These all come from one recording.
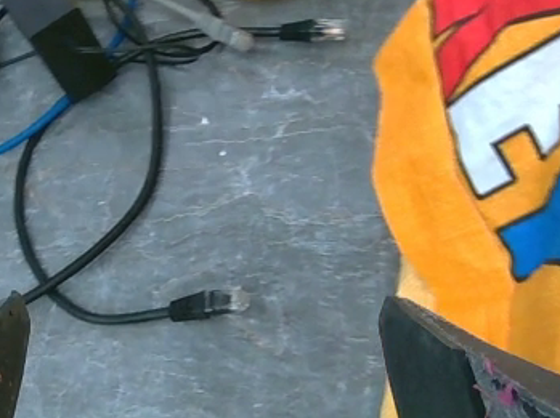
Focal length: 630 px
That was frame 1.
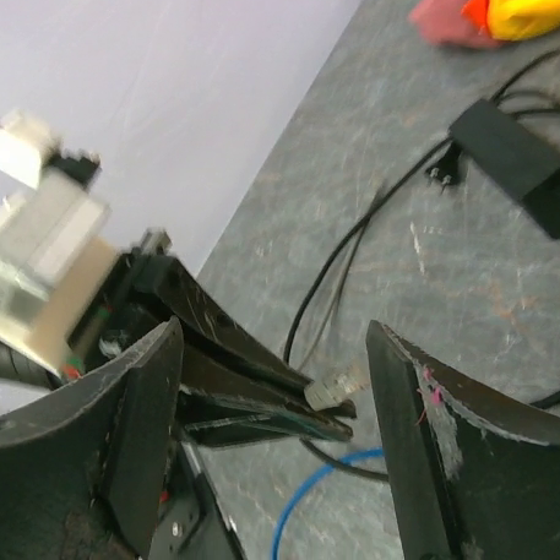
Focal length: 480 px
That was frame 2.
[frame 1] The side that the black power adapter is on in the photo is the left.
